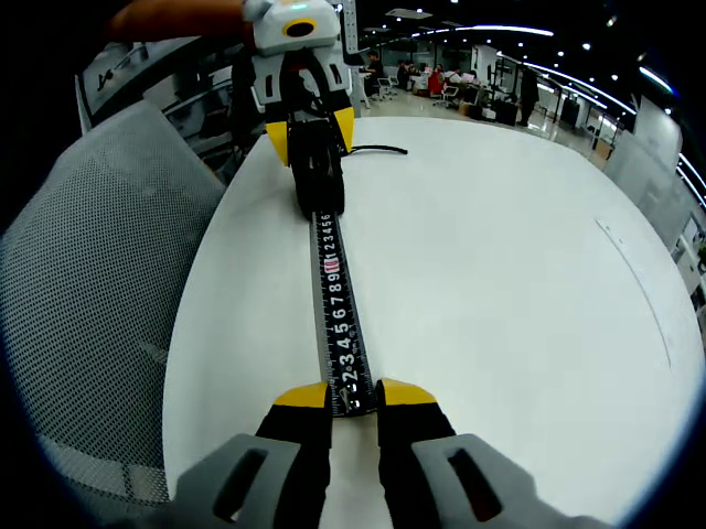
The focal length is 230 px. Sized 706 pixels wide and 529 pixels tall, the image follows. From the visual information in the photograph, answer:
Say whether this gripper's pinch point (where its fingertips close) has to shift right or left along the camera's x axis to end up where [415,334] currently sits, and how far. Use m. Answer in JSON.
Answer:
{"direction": "right", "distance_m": 0.035}

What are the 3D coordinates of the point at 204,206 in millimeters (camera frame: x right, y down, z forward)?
(-208, -90, 261)

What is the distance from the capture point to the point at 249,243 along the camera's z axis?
21.1cm

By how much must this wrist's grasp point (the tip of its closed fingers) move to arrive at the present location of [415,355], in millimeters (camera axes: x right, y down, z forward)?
(33, -9, 13)

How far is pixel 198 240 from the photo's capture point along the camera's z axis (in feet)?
0.798

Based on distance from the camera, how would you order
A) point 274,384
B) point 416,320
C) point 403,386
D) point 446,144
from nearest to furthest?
point 403,386
point 274,384
point 416,320
point 446,144

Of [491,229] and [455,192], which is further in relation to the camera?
[455,192]

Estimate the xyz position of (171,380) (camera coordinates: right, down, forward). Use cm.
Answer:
(-14.4, 8.4, 12.3)

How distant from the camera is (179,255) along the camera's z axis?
208 millimetres

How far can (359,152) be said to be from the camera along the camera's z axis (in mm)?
333

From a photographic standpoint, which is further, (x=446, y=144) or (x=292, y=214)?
(x=446, y=144)

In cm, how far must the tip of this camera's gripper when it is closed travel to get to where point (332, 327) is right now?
3.6

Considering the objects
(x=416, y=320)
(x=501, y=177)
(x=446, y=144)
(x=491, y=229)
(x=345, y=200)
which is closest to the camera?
(x=416, y=320)

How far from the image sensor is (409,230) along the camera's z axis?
0.211 meters

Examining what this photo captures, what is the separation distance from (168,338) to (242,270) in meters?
0.107

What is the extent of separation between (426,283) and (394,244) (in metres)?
0.048

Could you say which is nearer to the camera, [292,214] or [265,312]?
[265,312]

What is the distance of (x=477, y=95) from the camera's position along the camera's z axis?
294.0 cm

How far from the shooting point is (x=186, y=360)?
5.30 inches

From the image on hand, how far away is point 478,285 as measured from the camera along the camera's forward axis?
0.169m

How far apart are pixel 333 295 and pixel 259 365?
0.069m

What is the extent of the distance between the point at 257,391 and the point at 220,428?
0.132 ft

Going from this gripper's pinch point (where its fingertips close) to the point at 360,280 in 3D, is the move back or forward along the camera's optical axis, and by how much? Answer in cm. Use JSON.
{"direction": "forward", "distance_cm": 5.2}

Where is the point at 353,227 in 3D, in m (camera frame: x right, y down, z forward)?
(-0.003, -0.042, 0.216)

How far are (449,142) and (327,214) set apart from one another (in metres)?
0.328

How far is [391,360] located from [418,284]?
63mm

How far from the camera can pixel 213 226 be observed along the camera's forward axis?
23.6cm
